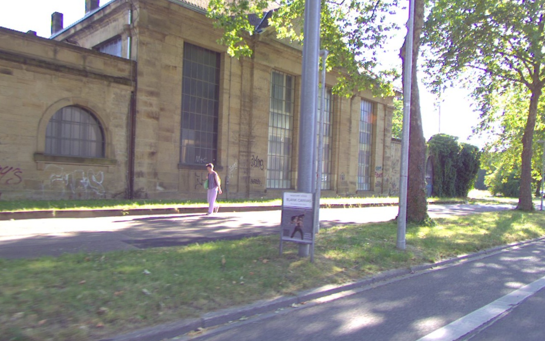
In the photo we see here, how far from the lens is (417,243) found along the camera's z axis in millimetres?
10286

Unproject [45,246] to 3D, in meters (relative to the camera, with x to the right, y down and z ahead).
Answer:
(-4.05, 1.31, 7.02)

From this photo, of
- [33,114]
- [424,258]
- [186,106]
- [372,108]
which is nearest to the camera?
[424,258]

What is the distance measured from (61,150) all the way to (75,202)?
309cm

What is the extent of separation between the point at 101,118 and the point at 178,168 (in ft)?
13.0

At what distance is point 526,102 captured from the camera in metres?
27.9

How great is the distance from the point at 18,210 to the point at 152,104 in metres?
7.83

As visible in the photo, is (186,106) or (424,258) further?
(186,106)

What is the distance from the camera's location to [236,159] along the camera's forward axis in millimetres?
20533

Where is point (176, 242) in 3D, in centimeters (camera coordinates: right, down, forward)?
(-199, 144, 851)

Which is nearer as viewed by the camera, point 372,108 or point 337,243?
point 337,243

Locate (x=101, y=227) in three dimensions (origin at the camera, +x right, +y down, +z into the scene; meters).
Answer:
(-4.13, 1.32, 9.70)

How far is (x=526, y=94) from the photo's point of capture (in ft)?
91.9

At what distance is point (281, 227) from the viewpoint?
7723 mm

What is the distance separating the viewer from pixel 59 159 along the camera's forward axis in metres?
13.9

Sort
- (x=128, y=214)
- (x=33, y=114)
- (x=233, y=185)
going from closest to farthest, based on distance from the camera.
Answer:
(x=128, y=214) → (x=33, y=114) → (x=233, y=185)

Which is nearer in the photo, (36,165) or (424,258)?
(424,258)

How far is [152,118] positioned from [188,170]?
2754 millimetres

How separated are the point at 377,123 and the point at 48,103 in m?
23.5

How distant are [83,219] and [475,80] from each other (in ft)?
85.7

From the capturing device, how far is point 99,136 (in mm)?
15730

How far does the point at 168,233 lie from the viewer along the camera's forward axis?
972cm

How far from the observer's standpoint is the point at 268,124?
22018 millimetres
